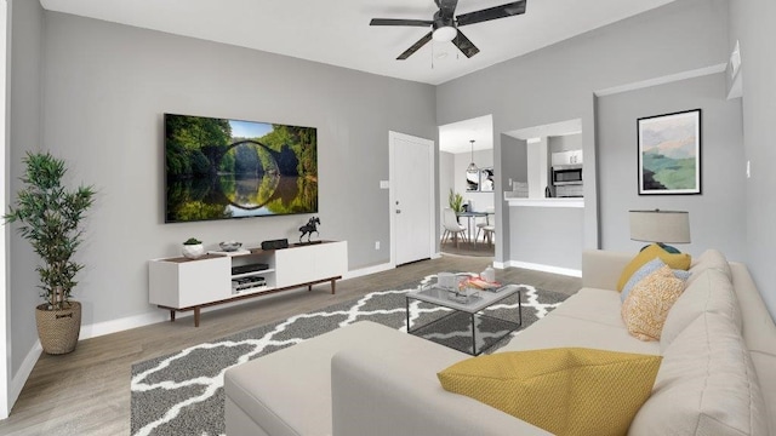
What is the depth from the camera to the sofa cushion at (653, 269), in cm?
207.6
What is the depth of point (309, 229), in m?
4.348
